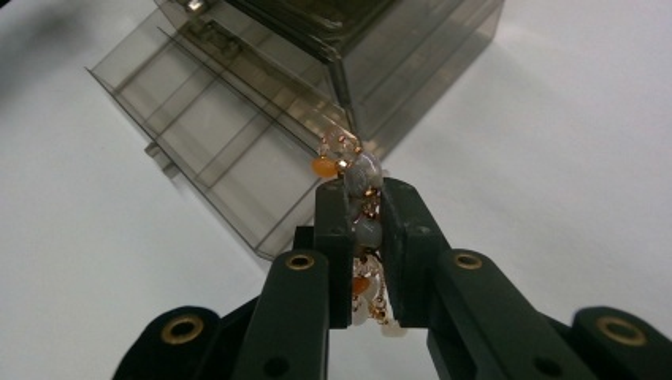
In this image, is the spot at pixel column 473, row 271 over 0.2 meters away from the camera?
Options: No | Yes
=> No
In this image, is the spot at pixel column 381, row 144 over 0.09 meters away from the camera?
Options: No | Yes
=> Yes
In this image, is the spot at pixel column 56, row 358 over 0.4 meters away from the camera?
Options: Yes | No
=> No
